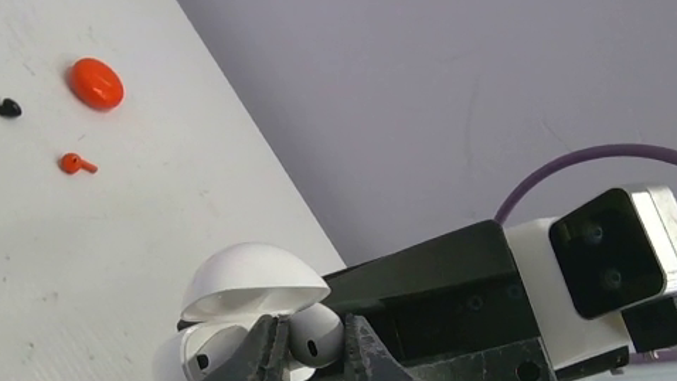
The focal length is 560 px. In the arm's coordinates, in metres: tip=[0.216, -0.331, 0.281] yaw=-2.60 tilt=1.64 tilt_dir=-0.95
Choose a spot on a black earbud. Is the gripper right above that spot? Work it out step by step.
Black earbud: at (9, 109)
Where the gripper would land: (316, 327)
Gap right in the picture: about -0.086 m
Gap up in the picture: about 0.283 m
Picture right, in the arm's axes = (cos(yaw), sin(yaw)) = (cos(-2.60), sin(-2.60)) = (-0.857, -0.516)
Picture up, in the arm's axes = (-sin(yaw), cos(yaw)) = (0.516, -0.857)
Move = gap right * picture right + gap up * picture up = -0.086 * (-0.857, -0.516) + 0.283 * (0.516, -0.857) = (0.220, -0.198) m
Target = tip + move = (0.216, -0.331) + (0.220, -0.198) = (0.436, -0.529) m
Length of the move = sqrt(0.220^2 + (-0.198)^2) = 0.296 m
Lined up (within 0.02 m)? 0.296 >= 0.02, so no
